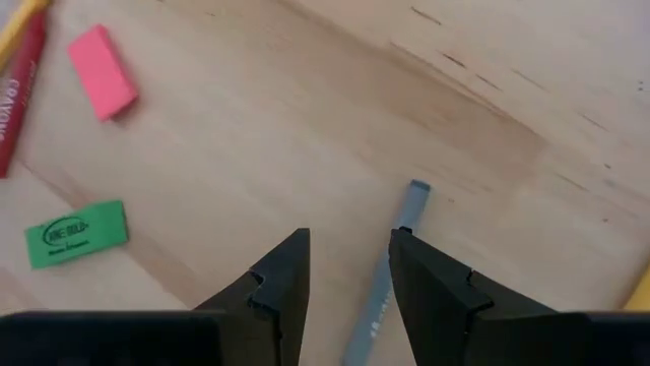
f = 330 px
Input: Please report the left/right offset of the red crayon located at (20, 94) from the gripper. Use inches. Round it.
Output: 7 in to the left
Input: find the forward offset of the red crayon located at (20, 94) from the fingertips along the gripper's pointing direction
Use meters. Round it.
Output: 0.08 m
